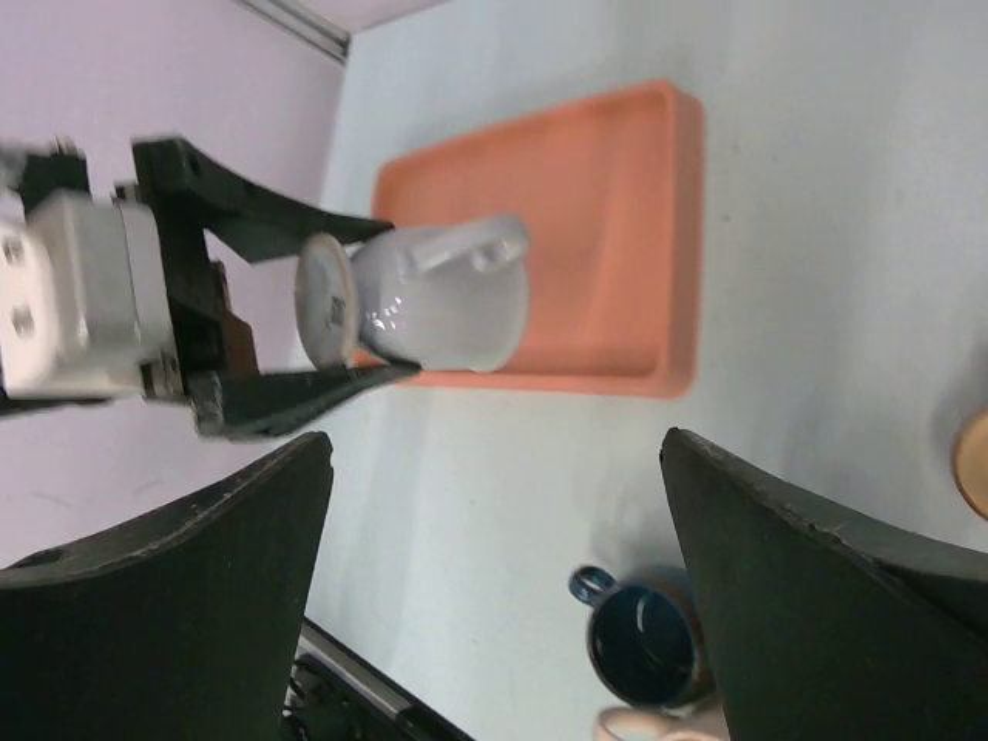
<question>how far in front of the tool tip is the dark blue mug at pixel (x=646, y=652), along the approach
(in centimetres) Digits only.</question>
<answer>2.7</answer>
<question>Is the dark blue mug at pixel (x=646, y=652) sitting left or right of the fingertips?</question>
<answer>right</answer>
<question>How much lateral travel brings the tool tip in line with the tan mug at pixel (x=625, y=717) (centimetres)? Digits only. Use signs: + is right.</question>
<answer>8.2</answer>
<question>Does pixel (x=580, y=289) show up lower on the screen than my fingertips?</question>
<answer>no</answer>
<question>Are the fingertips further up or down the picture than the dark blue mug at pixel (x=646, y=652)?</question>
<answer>up</answer>
